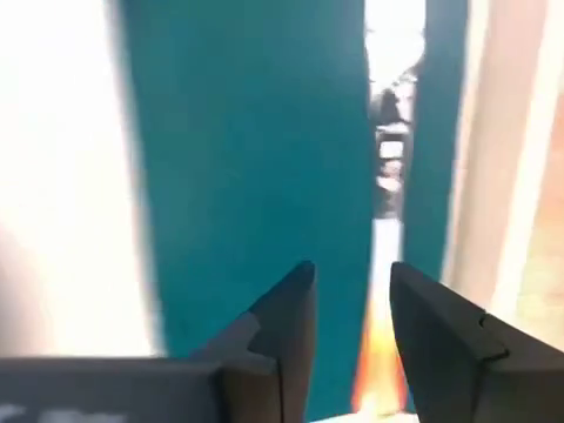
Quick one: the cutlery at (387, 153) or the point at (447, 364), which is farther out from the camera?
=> Probably the cutlery at (387, 153).
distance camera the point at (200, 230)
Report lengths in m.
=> Depth: 0.162 m.
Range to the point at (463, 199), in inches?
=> Close to 6.2 in.
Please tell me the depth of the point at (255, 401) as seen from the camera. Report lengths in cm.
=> Estimated at 3.8 cm.
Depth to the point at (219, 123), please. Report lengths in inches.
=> Approximately 5.8 in.
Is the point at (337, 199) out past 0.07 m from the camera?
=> yes
